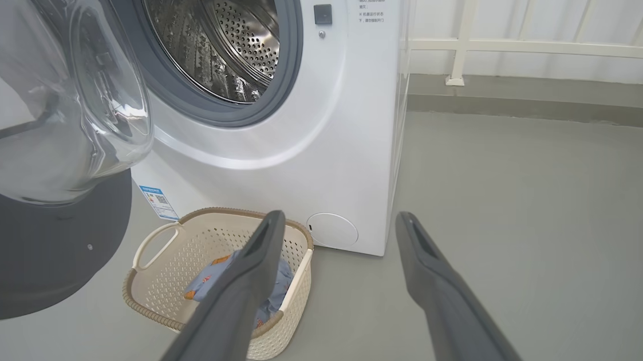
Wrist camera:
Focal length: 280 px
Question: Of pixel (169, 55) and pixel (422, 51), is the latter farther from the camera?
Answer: Yes

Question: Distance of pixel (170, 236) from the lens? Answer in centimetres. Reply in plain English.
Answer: 66.5 centimeters.

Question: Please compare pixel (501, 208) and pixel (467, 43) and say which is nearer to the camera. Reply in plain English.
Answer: Pretty sure it's pixel (501, 208).

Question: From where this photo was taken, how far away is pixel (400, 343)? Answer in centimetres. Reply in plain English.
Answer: About 44.4 centimeters from the camera.

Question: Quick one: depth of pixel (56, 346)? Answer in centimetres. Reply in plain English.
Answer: That's 50.1 centimeters.

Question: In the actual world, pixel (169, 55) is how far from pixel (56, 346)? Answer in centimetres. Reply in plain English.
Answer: My estimate is 55.2 centimeters.

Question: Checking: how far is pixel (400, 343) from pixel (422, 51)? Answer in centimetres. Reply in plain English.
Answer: Roughly 98.5 centimeters in a straight line.

